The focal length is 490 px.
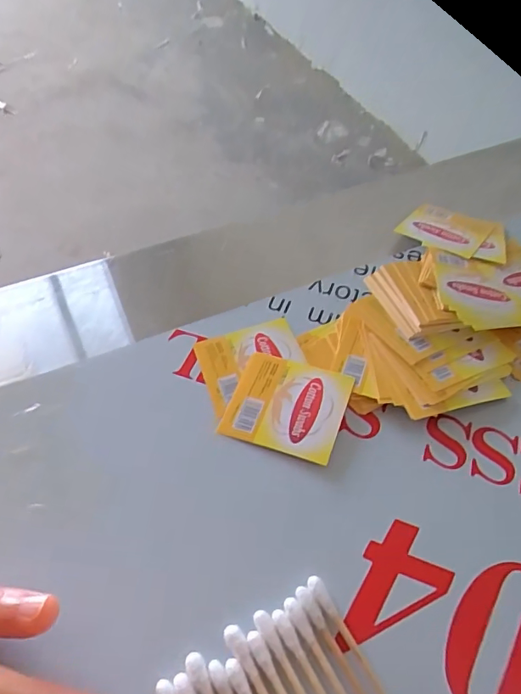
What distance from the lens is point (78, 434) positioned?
190mm

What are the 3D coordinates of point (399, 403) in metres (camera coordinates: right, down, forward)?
(0.053, 0.022, 0.190)

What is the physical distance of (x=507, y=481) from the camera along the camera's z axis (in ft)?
0.576

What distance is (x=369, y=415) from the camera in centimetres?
19.3

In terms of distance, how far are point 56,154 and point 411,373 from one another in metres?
1.179

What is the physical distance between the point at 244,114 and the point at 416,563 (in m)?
1.211

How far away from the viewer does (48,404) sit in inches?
7.76

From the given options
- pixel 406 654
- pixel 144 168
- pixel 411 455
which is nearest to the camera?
pixel 406 654

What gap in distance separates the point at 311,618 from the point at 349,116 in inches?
47.25

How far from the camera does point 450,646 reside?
5.71 inches

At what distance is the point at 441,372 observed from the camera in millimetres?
195

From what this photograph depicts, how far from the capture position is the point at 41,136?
119.9cm

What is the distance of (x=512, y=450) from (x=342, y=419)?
63 millimetres

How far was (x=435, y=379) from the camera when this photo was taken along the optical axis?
0.635 feet

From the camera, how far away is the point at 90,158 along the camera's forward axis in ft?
3.613

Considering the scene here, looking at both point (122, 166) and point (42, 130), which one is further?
point (42, 130)

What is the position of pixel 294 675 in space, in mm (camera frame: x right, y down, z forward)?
(9, 92, 139)

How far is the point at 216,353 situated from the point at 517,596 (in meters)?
0.137

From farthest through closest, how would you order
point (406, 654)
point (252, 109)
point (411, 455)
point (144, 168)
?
point (252, 109)
point (144, 168)
point (411, 455)
point (406, 654)

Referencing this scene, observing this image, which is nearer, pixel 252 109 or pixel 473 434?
pixel 473 434

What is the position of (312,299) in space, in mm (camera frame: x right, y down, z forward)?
(24, -22, 231)

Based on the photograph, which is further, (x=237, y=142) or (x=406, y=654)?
(x=237, y=142)

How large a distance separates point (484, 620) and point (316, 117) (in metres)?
1.178
